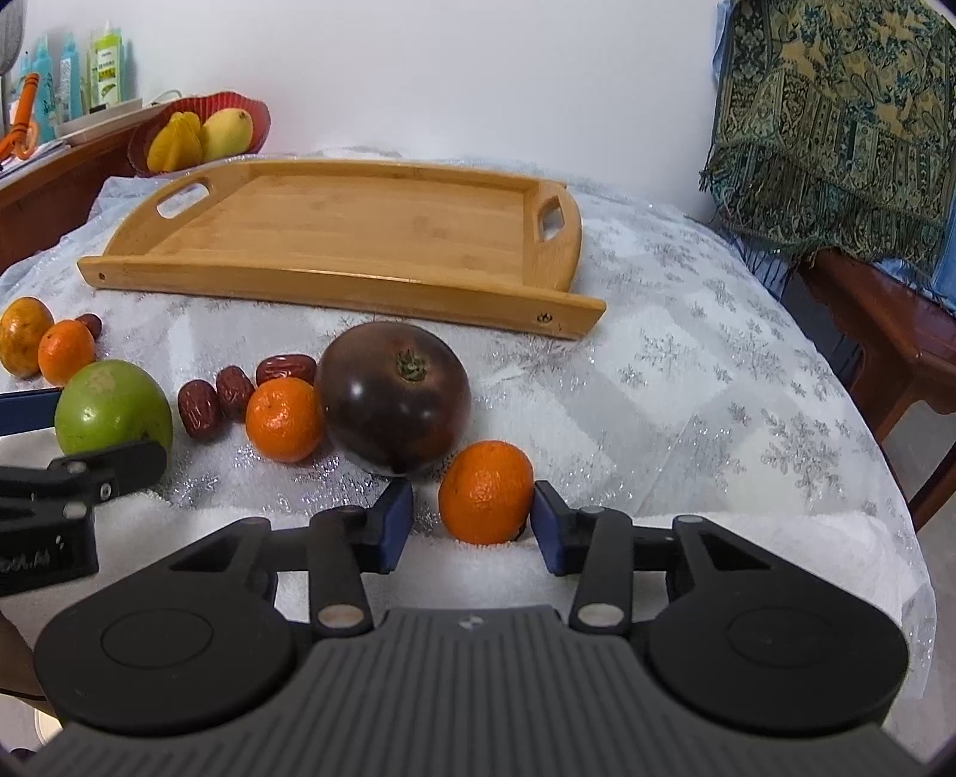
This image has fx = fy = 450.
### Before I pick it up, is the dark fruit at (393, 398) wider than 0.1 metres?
no

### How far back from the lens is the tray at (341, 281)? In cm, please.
23.7 centimetres

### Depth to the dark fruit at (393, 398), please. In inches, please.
6.2 inches

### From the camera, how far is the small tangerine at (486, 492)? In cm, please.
14.7 centimetres

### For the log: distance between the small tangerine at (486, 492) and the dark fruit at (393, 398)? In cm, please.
4.7 centimetres

